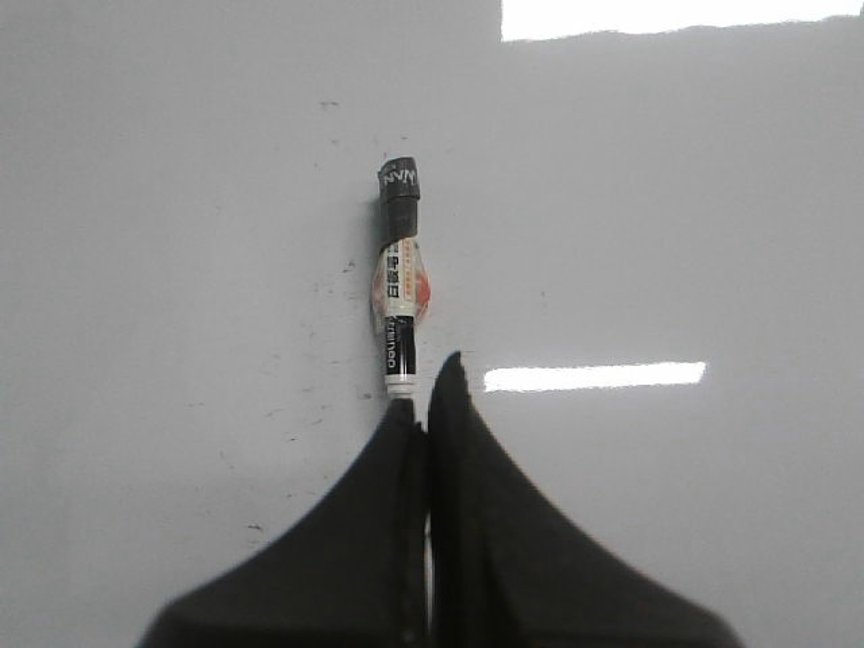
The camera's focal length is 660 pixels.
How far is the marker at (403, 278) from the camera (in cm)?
33.0
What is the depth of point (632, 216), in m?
0.348
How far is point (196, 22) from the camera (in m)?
0.368
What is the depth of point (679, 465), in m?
0.325
